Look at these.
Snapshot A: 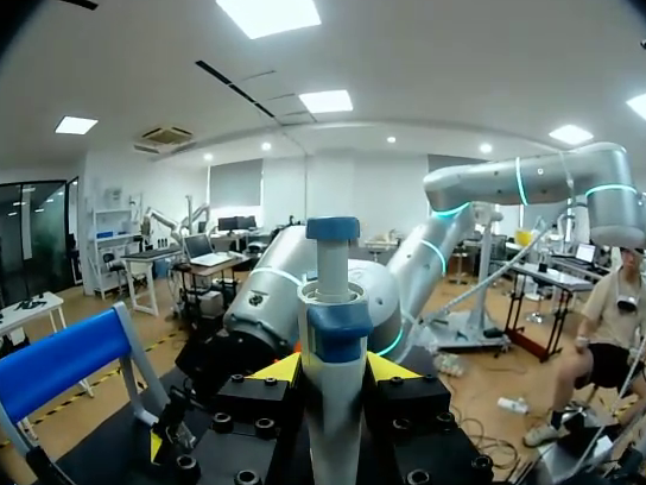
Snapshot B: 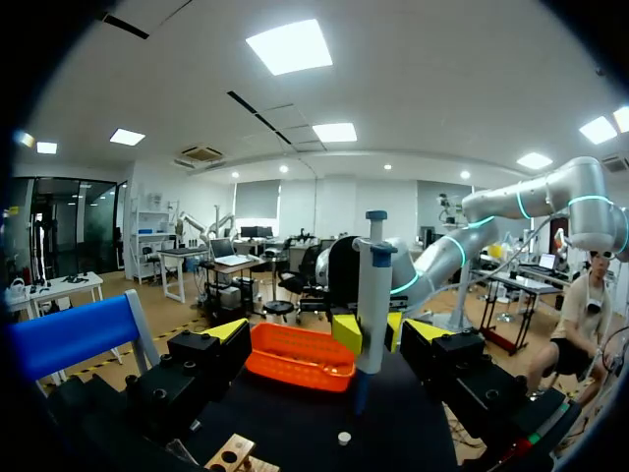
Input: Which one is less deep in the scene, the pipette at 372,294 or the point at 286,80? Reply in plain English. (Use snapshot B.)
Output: The pipette at 372,294 is closer to the camera.
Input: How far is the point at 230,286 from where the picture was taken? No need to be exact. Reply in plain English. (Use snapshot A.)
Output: Roughly 9 feet.
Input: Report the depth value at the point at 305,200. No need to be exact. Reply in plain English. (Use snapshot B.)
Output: Depth: 18 feet.
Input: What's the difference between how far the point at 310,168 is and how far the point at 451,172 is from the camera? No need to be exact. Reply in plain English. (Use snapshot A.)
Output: Around 16 feet deeper.
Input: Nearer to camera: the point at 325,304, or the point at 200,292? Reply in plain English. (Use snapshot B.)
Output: The closer one is the point at 325,304.
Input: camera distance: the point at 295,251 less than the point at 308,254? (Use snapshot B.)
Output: no
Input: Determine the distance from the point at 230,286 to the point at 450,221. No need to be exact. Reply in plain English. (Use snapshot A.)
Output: Roughly 9 feet.
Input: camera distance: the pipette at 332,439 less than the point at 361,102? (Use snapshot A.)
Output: yes
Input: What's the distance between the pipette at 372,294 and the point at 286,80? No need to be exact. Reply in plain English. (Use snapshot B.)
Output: Around 7 feet, point to point.
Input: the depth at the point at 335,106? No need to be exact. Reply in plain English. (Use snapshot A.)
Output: About 10 feet.
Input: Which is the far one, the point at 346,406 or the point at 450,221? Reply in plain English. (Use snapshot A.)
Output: It's the point at 450,221.
